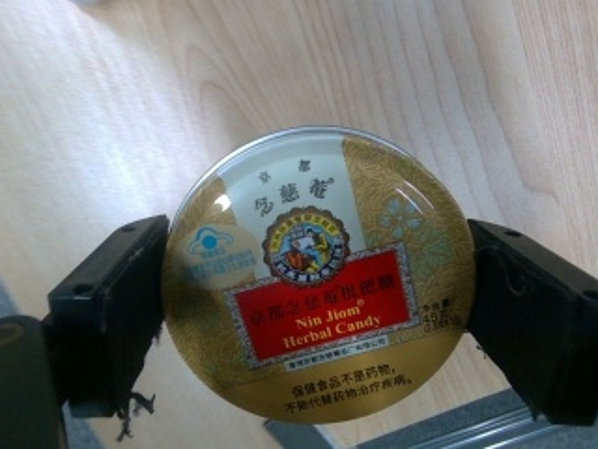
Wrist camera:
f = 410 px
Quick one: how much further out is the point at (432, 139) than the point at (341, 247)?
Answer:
0.101 meters
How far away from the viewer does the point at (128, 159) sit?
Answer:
0.173 meters
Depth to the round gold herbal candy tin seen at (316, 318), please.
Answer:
0.087 meters
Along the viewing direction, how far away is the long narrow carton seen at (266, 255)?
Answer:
This photo doesn't show any long narrow carton.
